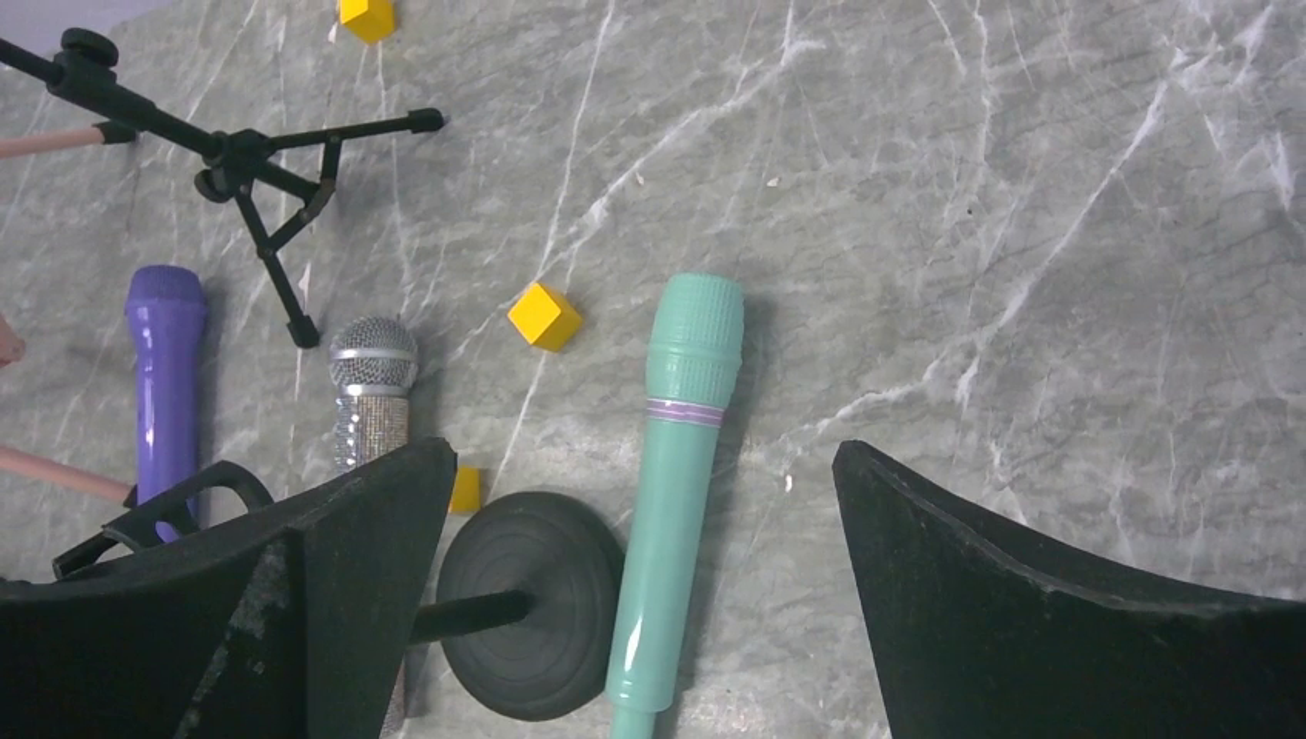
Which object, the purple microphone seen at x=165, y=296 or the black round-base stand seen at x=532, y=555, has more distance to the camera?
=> the purple microphone
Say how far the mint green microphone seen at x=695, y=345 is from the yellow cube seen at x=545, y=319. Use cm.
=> 9.5cm
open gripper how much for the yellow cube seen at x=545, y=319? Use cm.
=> 3.5cm
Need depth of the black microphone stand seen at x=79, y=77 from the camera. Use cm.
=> 32.1cm
